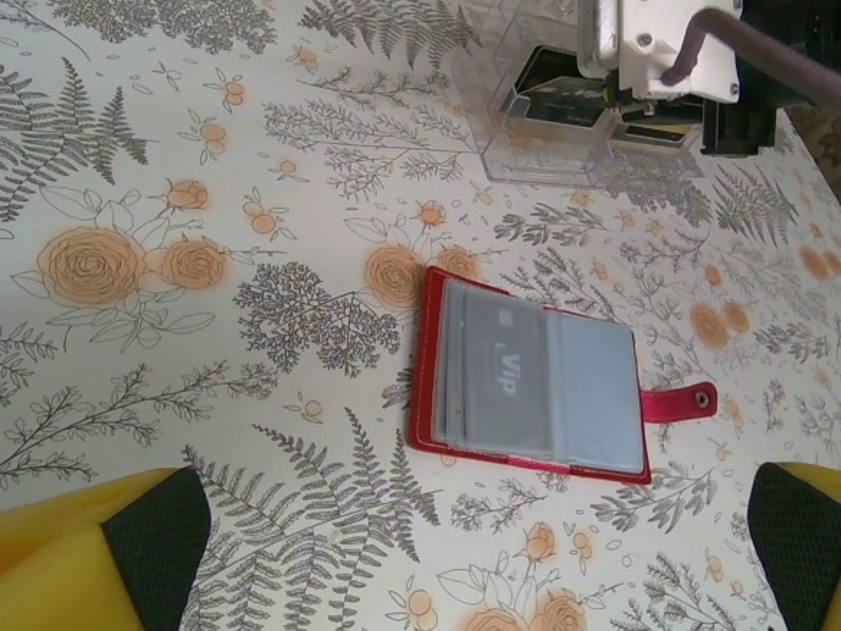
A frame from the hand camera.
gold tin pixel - Not in frame
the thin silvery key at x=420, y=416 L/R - No thin silvery key visible
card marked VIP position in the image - x=507, y=368
